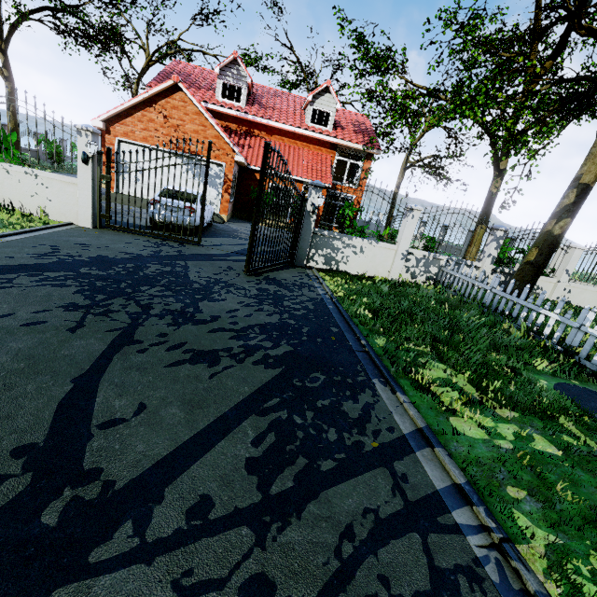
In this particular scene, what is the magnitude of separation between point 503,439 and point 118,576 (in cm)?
359

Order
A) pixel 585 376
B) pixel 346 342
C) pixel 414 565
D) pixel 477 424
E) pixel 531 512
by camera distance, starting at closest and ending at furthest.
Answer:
pixel 414 565
pixel 531 512
pixel 477 424
pixel 346 342
pixel 585 376

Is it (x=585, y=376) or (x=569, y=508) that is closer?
(x=569, y=508)

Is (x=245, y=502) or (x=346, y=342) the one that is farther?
(x=346, y=342)

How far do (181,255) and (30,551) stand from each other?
6.83 meters

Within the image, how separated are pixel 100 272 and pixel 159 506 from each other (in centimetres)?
474

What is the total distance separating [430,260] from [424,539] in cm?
952

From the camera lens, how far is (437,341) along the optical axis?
5.55 meters

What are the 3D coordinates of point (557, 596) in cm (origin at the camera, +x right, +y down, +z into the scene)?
(163, 187, 188)

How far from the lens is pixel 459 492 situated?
2.53 m

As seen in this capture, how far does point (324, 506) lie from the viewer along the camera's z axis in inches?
83.4

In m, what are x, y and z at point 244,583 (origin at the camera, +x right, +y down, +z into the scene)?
(-0.29, 1.54, 1.61)

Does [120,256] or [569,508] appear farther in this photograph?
[120,256]

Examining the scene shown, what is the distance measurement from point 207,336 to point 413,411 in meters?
2.73

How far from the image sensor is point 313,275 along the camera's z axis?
888 cm

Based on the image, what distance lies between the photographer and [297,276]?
27.1 feet

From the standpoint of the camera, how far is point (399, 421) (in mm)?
3256

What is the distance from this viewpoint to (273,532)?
189 cm

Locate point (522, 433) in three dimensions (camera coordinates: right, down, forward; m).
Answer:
(2.55, 1.53, 3.39)

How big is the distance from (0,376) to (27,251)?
13.9ft

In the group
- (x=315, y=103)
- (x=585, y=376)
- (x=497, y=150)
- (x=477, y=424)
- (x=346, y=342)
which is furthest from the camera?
(x=315, y=103)

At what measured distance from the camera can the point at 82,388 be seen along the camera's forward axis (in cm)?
267

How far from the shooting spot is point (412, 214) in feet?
31.3
